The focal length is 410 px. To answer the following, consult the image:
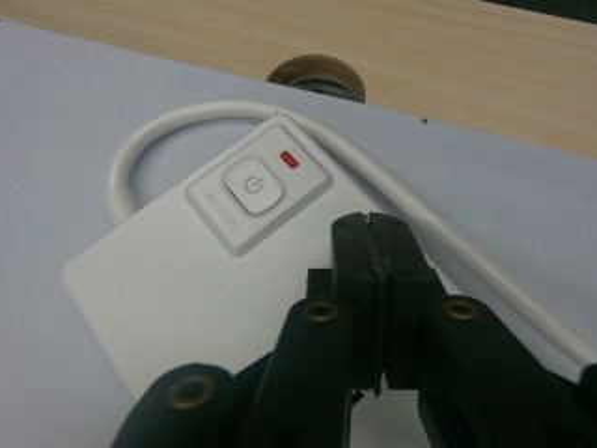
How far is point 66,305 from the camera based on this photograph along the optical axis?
5.69 inches

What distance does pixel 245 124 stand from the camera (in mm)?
163

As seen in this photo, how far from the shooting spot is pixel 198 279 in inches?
4.63

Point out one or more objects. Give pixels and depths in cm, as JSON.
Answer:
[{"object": "power button", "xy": [252, 185], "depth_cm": 12.4}, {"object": "small red light", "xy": [290, 159], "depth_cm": 12.6}, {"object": "white power strip", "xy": [176, 288], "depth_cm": 11.7}]

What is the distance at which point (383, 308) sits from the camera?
0.077 meters

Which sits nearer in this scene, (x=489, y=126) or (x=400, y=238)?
(x=400, y=238)

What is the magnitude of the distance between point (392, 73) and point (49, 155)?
154 millimetres

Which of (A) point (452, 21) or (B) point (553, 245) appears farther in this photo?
(A) point (452, 21)

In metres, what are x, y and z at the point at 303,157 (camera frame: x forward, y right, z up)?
(0.126, 0.002, 0.021)

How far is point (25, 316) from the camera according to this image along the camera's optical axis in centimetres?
14.5

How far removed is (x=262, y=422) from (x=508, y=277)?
0.304 ft

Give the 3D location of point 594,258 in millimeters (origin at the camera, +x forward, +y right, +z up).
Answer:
(133, 103, -12)

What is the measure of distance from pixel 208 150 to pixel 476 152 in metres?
0.103

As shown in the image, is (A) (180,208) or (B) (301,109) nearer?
(A) (180,208)

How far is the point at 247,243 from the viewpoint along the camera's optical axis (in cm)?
11.8

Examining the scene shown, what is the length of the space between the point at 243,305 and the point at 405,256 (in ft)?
0.169

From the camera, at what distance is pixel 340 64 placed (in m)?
0.200

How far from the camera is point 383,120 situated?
158 millimetres
